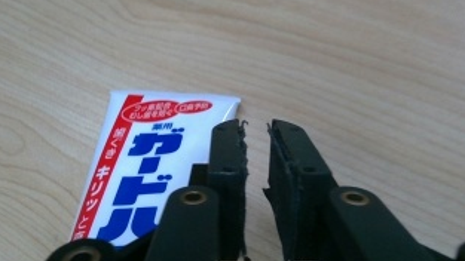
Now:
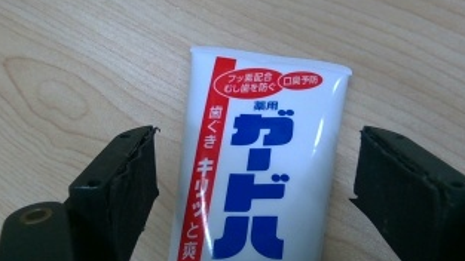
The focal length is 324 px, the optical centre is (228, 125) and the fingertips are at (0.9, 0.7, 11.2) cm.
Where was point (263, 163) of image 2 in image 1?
[152, 167]
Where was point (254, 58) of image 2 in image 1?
[161, 94]
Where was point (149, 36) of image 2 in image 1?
[82, 87]
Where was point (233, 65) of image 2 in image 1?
[140, 99]
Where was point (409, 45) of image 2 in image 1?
[291, 79]
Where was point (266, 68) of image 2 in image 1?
[167, 100]
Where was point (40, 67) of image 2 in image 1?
out of view
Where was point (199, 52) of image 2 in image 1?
[116, 93]
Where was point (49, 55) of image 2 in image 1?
out of view
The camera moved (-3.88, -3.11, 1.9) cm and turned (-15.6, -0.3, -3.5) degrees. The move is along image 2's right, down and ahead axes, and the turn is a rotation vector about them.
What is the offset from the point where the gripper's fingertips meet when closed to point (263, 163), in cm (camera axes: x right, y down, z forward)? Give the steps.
Same point in image 1: (152, 167)
Lens distortion: small
With the camera's turn undone = (152, 167) rotated by (15.6, 0.3, 3.5) degrees = (154, 74)
Disparity in x = 154 − 263 = -109 px
Pixels from centre = 154 − 228 = -74 px
Depth = (focal length × move right − pixels from centre × move ahead) ÷ disparity = (324 × (-3.88) − (-74) × 1.9) ÷ (-109) = (-1257.12 − (-140.6)) ÷ (-109) = -1116.52 ÷ (-109) = 10.2 cm
Right of the camera = (x − centre x) × depth ÷ focal length = (263 − 228) × 10.2 ÷ 324 = 1.1 cm
Down from the camera = (y − centre y) × depth ÷ focal length = (163 − 125) × 10.2 ÷ 324 = 1.2 cm
From the fingertips = (right, down, depth) − fingertips = (1.1, 1.2, 10.2) − (0.9, 0.7, 11.2) = (0.2, 0.5, -1.0) cm
Is that point where the fingertips would close? yes
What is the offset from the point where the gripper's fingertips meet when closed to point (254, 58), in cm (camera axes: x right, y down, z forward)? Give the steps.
Same point in image 1: (161, 94)
Lens distortion: small
With the camera's turn undone = (161, 94) rotated by (15.6, 0.3, 3.5) degrees = (163, -4)
Disparity in x = 163 − 254 = -91 px
Pixels from centre = 163 − 228 = -65 px
Depth = (focal length × move right − pixels from centre × move ahead) ÷ disparity = (324 × (-3.88) − (-65) × 1.9) ÷ (-91) = (-1257.12 − (-123.5)) ÷ (-91) = -1133.62 ÷ (-91) = 12.5 cm
Right of the camera = (x − centre x) × depth ÷ focal length = (254 − 228) × 12.5 ÷ 324 = 1.0 cm
Down from the camera = (y − centre y) × depth ÷ focal length = (58 − 125) × 12.5 ÷ 324 = -2.6 cm
From the fingertips = (right, down, depth) − fingertips = (1.0, -2.6, 12.5) − (0.9, 0.7, 11.2) = (0.1, -3.3, 1.3) cm
Is that point where the fingertips would close? no
